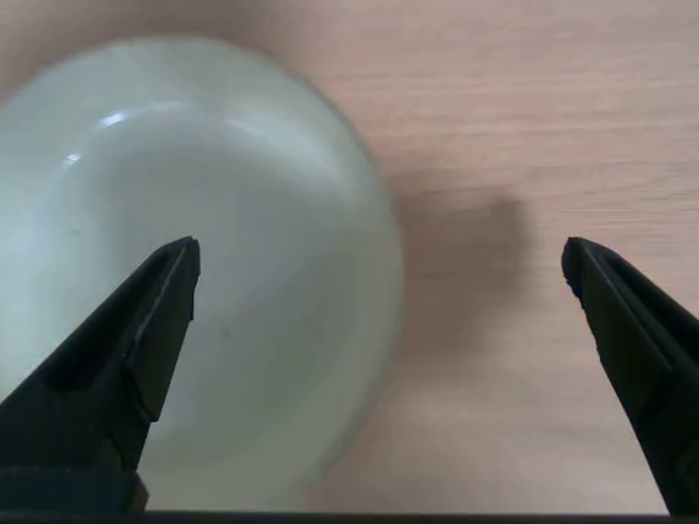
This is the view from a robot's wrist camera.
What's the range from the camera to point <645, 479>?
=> about 5.7 in
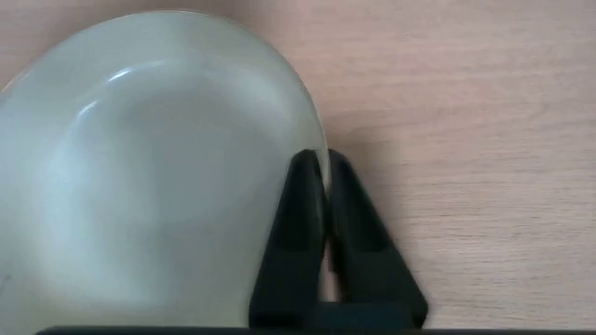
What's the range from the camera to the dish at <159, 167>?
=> about 5.5 in
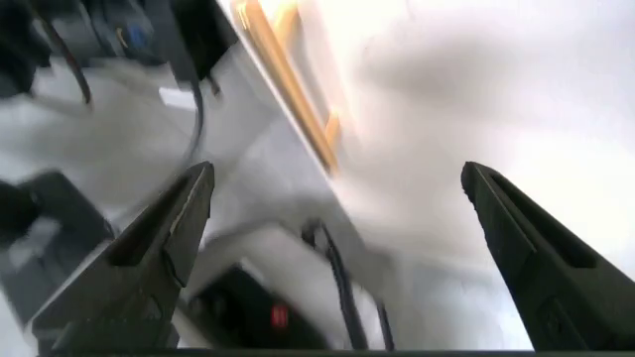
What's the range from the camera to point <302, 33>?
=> about 16.2 in
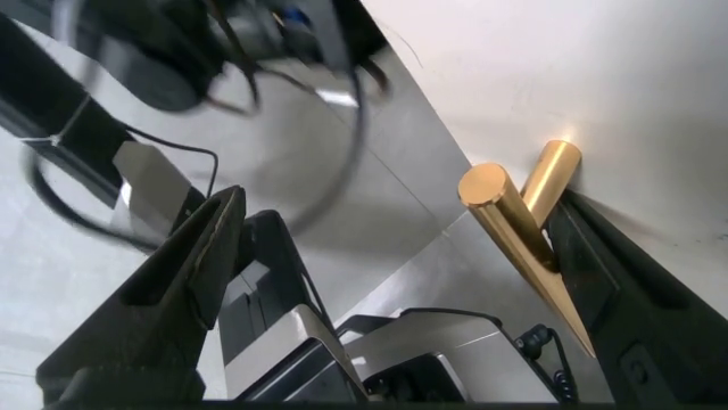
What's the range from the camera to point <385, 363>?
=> about 27.0 in
